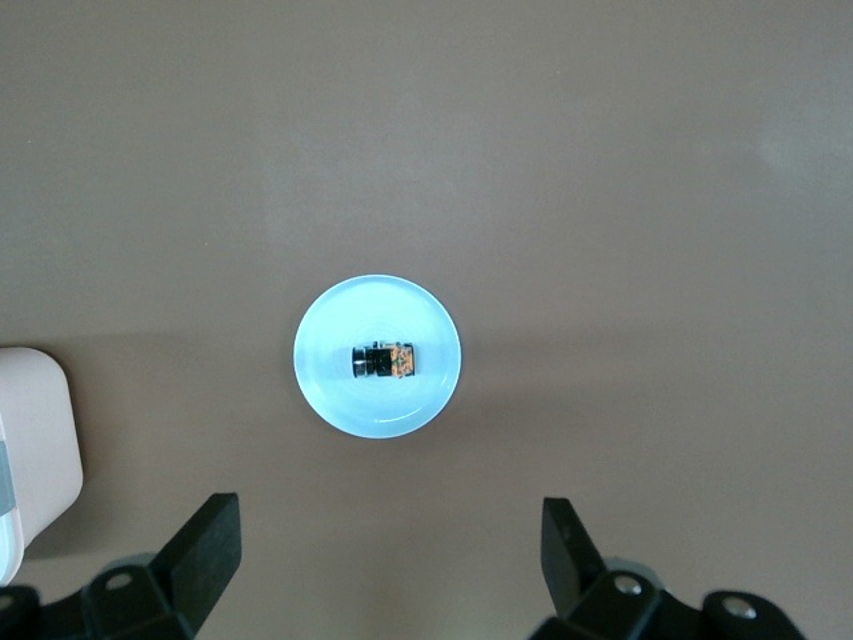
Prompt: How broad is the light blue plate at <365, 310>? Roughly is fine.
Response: 7 inches

